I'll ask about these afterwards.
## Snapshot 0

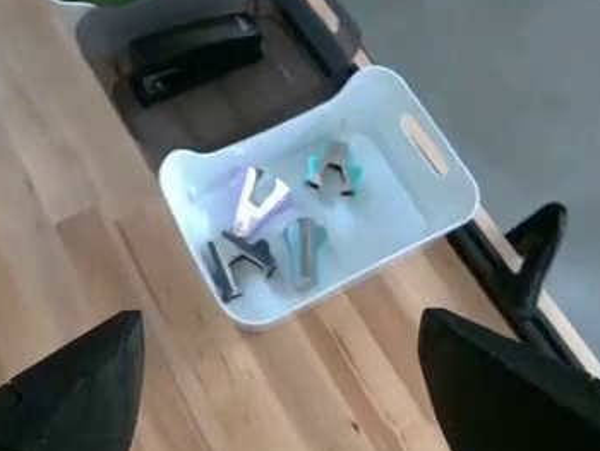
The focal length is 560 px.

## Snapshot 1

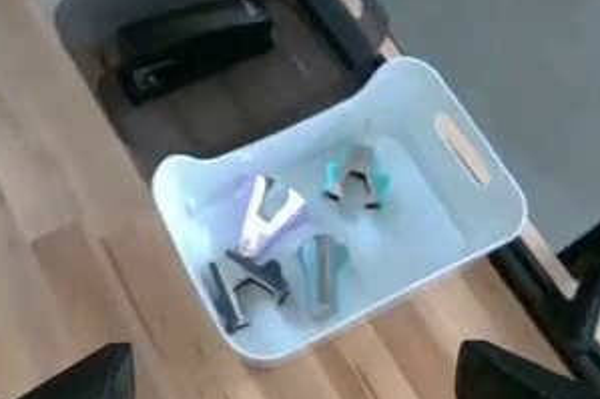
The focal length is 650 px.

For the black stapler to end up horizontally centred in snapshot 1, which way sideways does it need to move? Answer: Right
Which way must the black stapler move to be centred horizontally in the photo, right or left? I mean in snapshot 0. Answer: Right
